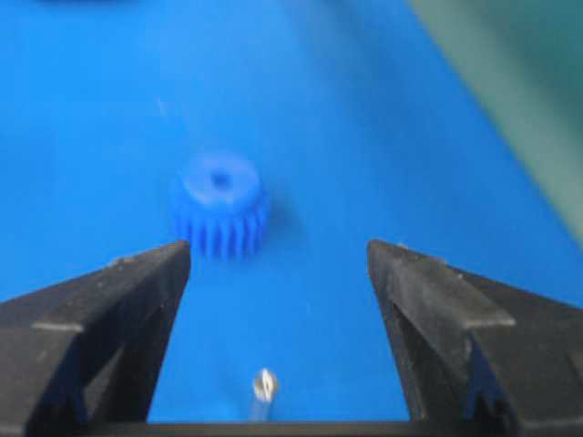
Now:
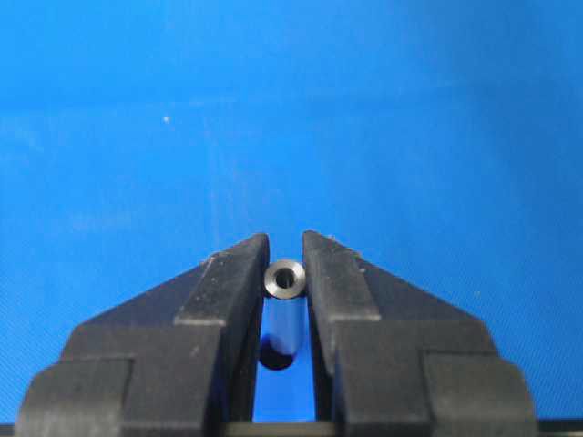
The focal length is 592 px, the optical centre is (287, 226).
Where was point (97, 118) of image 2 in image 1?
[117, 102]
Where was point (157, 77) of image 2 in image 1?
[155, 85]
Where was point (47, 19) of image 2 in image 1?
[87, 54]
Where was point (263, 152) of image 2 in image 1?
[218, 122]
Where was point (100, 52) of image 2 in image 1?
[120, 71]
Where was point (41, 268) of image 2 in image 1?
[83, 167]
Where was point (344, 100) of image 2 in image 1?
[269, 100]
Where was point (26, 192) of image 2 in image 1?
[75, 133]
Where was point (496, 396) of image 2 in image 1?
on the gripper
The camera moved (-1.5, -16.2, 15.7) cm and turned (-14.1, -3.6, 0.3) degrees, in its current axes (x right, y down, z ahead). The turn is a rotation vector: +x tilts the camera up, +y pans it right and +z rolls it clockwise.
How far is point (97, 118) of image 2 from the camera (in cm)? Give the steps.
Match in image 1: (117, 102)
Lens distortion: small
Without the rotation = (117, 102) rotated by (14.1, 3.6, -0.3) degrees = (143, -57)
Parallax in y = -57 - 118 = -175 px
Pixels from centre = -57 - 226 = -283 px
Depth = (focal length * move down - pixels from centre * move ahead) / parallax = (592 * (-16.2) - (-283) * 15.7) / (-175) = (-9590.4 - (-4443.1)) / (-175) = -5147.3 / (-175) = 29.4 cm
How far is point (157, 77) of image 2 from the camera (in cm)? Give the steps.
Match in image 1: (155, 85)
Lens distortion: small
Without the rotation = (155, 85) rotated by (14.1, 3.6, -0.3) degrees = (182, -78)
Parallax in y = -78 - 77 = -155 px
Pixels from centre = -78 - 226 = -304 px
Depth = (focal length * move down - pixels from centre * move ahead) / parallax = (592 * (-16.2) - (-304) * 15.7) / (-155) = (-9590.4 - (-4772.8)) / (-155) = -4817.6 / (-155) = 31.1 cm
